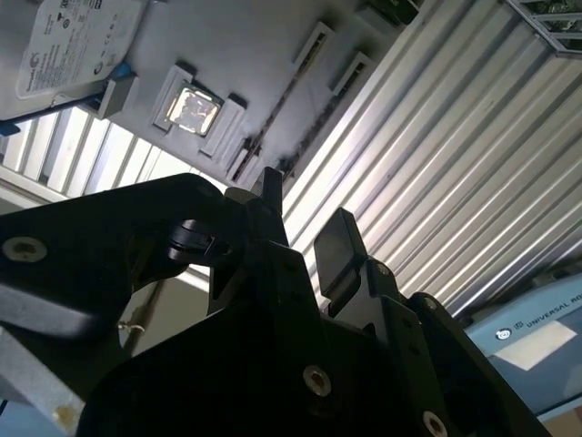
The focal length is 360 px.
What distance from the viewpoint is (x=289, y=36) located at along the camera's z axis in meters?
0.276

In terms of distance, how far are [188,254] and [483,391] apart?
8.1 centimetres

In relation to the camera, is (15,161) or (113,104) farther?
(15,161)

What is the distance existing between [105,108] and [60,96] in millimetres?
45

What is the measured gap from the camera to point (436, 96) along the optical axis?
1.006ft

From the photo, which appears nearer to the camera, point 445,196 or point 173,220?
point 173,220

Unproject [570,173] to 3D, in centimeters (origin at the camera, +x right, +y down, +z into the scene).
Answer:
(27.0, -4.3, 34.3)

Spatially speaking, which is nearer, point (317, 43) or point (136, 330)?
point (317, 43)

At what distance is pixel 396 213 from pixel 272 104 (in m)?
0.163

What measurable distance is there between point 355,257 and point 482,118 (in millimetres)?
264

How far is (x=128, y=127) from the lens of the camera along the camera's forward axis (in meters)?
0.309

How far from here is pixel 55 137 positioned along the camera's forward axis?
321mm

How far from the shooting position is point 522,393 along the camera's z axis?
457 mm

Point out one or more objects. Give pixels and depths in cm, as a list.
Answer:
- stick [267,125]: 30.6 cm

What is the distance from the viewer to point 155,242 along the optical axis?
9.2 cm

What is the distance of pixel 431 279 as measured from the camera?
0.402 meters

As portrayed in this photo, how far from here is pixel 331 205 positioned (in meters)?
0.355

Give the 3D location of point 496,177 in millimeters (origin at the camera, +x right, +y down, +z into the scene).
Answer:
(198, -39, 344)
